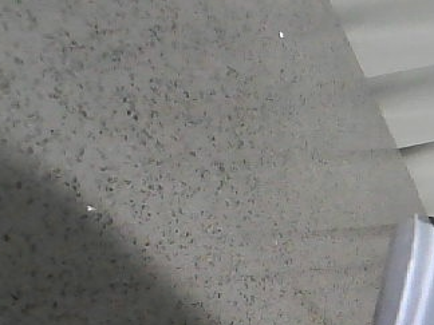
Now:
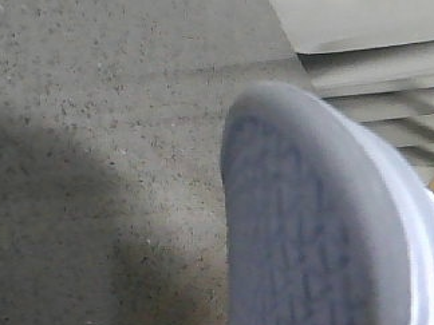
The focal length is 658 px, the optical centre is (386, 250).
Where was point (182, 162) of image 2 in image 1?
[333, 320]
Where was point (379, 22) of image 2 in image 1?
out of view
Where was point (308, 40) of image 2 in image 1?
out of view
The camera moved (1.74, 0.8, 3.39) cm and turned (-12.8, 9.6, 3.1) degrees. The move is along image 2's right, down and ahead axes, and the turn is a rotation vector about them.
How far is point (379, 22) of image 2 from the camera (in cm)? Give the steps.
In image 1: out of view, so can't triangulate
Depth ≈ 83.1 cm
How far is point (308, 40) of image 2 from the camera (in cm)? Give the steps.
In image 1: out of view, so can't triangulate
Depth ≈ 86.1 cm
